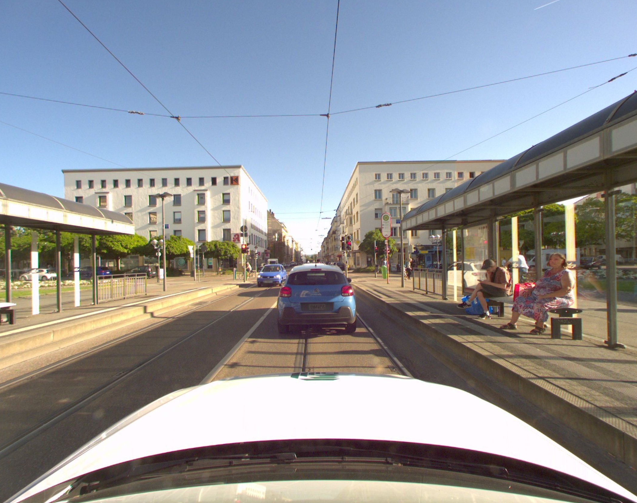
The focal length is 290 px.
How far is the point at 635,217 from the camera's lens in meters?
59.6

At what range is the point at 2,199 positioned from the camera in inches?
208

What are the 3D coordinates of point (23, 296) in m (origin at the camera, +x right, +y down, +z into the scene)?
(-15.32, 2.31, 14.71)

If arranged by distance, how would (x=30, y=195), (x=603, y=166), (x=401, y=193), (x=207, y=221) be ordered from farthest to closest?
(x=207, y=221) > (x=401, y=193) > (x=30, y=195) > (x=603, y=166)

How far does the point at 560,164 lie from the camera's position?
3.43 metres

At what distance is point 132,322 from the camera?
7476 millimetres

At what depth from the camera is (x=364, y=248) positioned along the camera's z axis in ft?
140

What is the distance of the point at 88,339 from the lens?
593cm

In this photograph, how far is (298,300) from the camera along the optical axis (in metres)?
5.94

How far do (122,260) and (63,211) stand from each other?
50298 mm

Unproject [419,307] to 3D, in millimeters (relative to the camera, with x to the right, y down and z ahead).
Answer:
(2495, 1387, 7300)

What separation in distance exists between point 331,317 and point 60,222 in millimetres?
6507

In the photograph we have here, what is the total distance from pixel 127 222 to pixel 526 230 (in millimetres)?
43949

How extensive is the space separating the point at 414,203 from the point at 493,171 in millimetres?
47258

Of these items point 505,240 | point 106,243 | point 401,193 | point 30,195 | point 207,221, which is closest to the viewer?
point 30,195

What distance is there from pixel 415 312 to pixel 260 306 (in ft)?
17.8

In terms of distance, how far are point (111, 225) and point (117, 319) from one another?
2.76 meters

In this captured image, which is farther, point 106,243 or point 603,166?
point 106,243

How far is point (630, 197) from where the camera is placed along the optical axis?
58906 mm

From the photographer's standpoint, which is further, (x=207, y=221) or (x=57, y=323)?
(x=207, y=221)

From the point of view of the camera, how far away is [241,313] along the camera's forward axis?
8.92m

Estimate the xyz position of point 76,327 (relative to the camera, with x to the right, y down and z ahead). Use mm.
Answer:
(-5063, 1572, 5916)

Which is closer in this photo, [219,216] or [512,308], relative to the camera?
[512,308]
